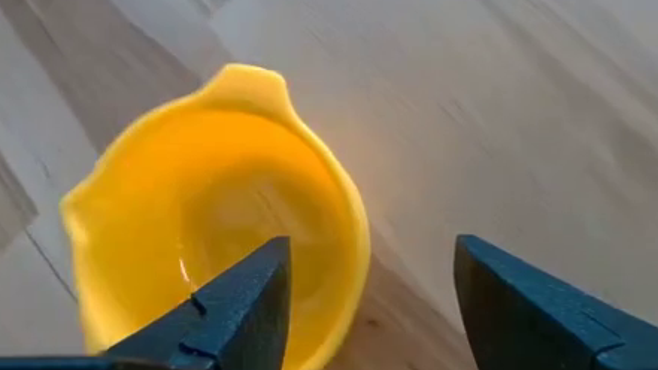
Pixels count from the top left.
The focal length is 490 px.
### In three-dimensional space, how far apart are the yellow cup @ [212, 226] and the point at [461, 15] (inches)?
3.8 in

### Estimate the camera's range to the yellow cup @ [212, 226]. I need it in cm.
14.9 cm

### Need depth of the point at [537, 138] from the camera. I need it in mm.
132 mm

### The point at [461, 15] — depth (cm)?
13.9 cm

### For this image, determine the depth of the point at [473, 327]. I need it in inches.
3.7 in

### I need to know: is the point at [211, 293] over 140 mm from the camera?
No

